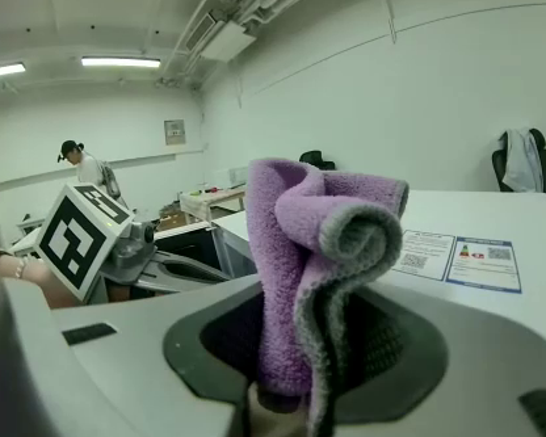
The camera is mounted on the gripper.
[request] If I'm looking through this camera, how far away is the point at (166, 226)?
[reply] 3.527 metres.
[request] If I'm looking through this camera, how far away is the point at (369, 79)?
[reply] 1.407 metres.
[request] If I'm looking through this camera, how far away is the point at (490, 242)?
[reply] 0.101 metres.
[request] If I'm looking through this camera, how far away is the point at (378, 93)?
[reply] 1.396 metres.
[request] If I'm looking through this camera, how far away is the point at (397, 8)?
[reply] 0.922 metres.
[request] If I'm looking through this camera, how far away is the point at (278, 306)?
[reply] 0.081 metres.
